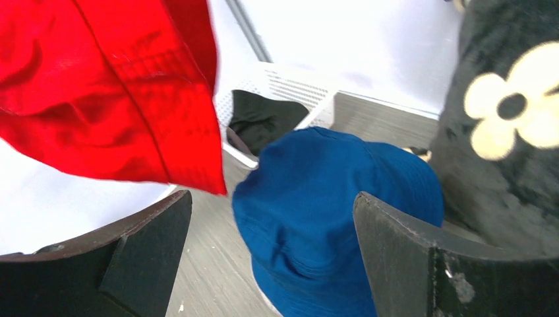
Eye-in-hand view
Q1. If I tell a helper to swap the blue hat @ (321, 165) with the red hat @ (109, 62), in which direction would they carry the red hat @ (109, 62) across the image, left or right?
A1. right

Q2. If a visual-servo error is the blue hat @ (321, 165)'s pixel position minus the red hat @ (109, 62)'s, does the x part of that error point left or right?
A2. right

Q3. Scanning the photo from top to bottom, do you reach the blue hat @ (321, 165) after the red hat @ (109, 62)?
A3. yes

